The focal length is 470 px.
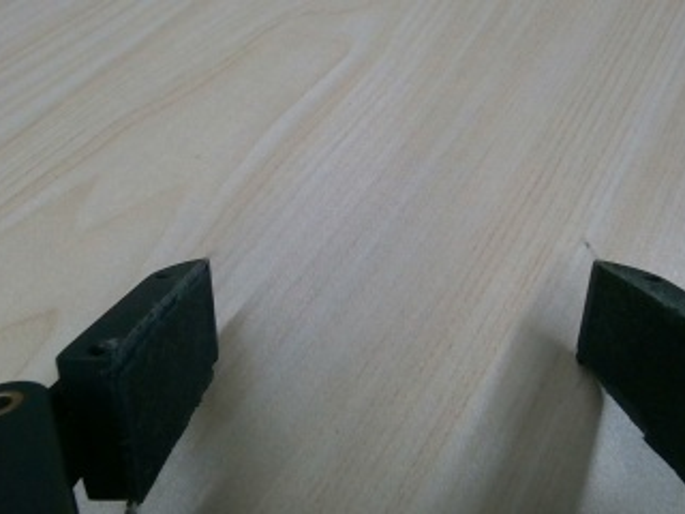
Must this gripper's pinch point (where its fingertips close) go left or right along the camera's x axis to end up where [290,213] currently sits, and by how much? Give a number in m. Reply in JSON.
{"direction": "left", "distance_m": 0.027}

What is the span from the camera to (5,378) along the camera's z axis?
0.335ft

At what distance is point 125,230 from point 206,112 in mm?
43

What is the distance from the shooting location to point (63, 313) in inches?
4.28

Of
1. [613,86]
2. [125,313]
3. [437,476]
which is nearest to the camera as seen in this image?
[125,313]

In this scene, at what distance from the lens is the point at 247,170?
127 millimetres

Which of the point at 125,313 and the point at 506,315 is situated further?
the point at 506,315

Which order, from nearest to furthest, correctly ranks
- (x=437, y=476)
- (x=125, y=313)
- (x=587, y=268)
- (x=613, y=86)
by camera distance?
1. (x=125, y=313)
2. (x=437, y=476)
3. (x=587, y=268)
4. (x=613, y=86)

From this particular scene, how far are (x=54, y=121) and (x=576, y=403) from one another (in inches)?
6.17

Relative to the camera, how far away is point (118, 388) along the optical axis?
6.0 centimetres

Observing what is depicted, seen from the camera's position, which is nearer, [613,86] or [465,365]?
[465,365]

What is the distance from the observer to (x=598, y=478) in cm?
8.9

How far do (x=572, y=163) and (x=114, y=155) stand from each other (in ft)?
0.418

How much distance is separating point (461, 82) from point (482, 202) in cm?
4.5

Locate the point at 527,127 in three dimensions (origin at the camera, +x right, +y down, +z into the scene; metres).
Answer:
(0.054, -0.038, 0.133)

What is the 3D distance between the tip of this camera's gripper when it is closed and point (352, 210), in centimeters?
2.3

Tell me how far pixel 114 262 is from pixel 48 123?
55mm

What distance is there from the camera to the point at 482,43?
150 millimetres

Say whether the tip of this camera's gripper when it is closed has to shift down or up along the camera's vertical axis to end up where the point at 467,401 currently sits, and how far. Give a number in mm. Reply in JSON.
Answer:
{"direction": "down", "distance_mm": 23}

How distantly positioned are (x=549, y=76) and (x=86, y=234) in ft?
0.462

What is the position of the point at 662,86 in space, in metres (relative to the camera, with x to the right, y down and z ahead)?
(0.099, -0.053, 0.140)

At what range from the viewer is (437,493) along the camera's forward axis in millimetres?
89

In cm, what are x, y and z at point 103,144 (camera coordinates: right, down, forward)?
(-6.7, -3.2, 13.3)

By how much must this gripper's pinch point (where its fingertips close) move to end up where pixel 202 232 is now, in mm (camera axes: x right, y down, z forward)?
(-49, -14, 5)

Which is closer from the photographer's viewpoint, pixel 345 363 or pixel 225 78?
pixel 345 363

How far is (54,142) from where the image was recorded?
0.439 feet

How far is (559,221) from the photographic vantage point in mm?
118
